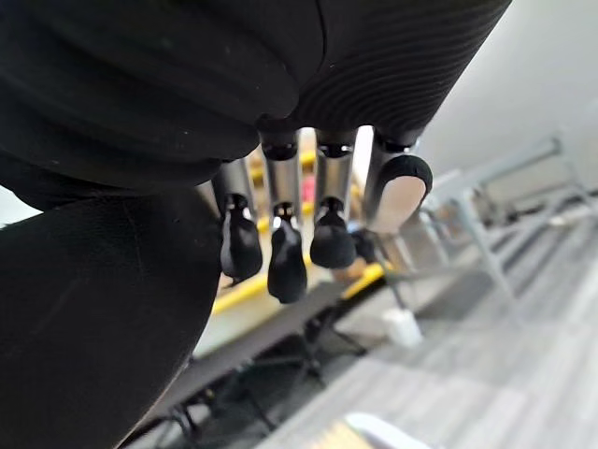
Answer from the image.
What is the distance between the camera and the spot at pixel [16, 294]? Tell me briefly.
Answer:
Roughly 3.2in from the viewpoint.
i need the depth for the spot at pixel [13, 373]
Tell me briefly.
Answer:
It's about 3.0in away.
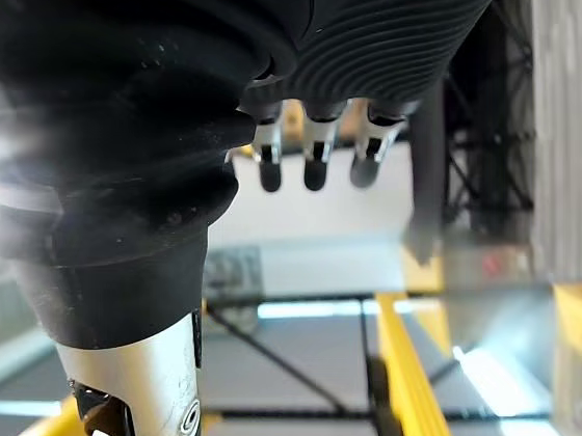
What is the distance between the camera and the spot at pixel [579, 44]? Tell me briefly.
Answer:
Roughly 36.7in from the viewpoint.
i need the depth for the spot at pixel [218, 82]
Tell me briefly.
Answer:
It's about 2.4in away.
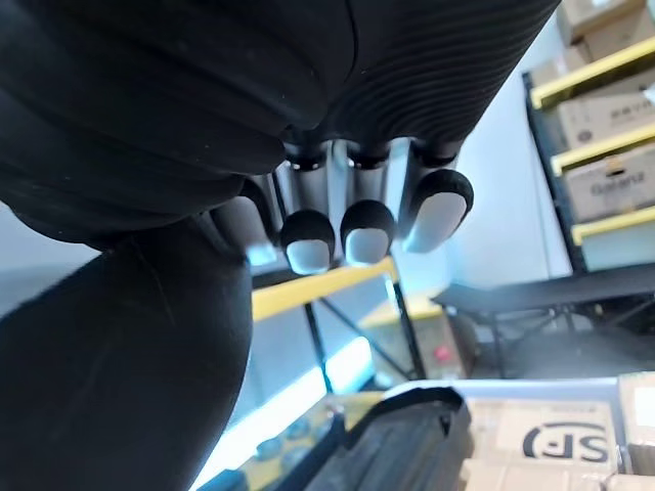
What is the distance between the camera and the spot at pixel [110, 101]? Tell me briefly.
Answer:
Roughly 1.9in from the viewpoint.
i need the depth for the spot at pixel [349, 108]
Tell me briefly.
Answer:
It's about 3.1in away.
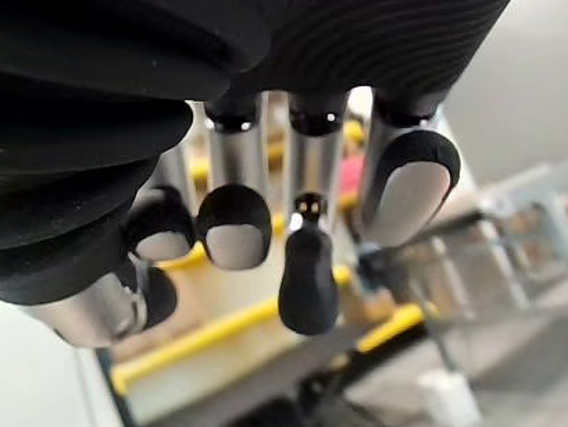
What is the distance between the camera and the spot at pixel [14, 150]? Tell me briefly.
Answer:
Roughly 2.0in from the viewpoint.
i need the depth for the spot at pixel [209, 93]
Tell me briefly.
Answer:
It's about 2.6in away.
